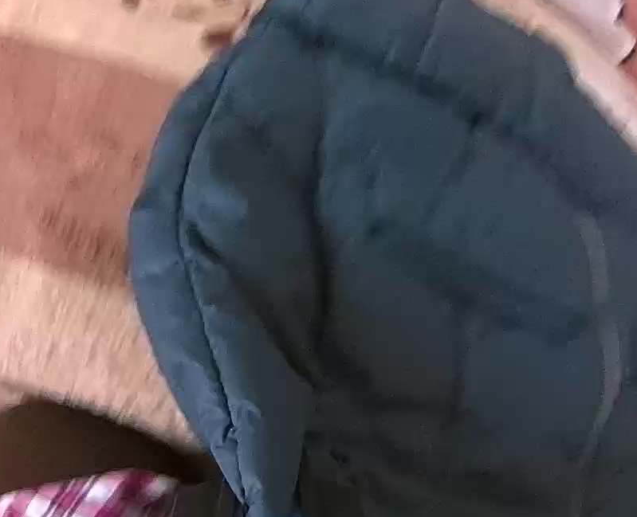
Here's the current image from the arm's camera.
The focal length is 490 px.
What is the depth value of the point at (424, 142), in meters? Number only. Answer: 0.261
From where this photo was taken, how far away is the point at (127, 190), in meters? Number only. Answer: 0.212
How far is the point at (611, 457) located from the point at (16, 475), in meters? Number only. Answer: 0.293
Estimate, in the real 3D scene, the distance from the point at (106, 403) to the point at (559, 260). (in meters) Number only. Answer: 0.246
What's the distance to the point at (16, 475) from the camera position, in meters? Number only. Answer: 0.150
